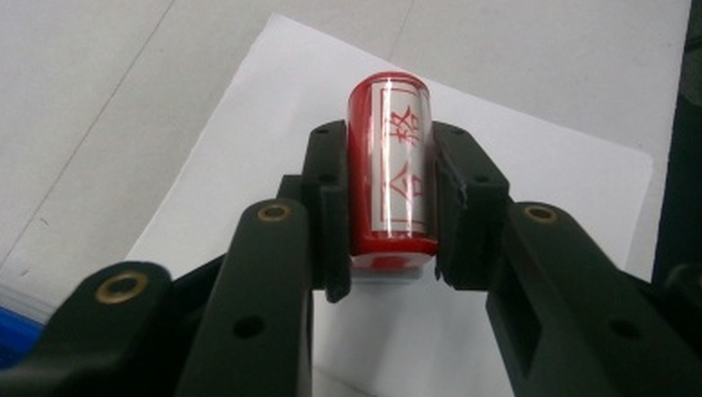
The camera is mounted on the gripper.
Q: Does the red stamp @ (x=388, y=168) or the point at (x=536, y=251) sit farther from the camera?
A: It's the red stamp @ (x=388, y=168).
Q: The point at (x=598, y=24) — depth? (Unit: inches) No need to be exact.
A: Estimated at 6 inches.
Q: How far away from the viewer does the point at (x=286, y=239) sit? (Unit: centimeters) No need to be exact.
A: Close to 7 centimeters.
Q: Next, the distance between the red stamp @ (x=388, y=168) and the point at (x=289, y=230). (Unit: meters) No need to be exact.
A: It's about 0.03 meters.
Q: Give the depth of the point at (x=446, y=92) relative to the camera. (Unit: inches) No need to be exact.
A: 6 inches or so.
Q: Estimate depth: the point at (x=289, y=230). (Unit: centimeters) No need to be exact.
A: The camera is 7 centimeters from the point at (x=289, y=230).
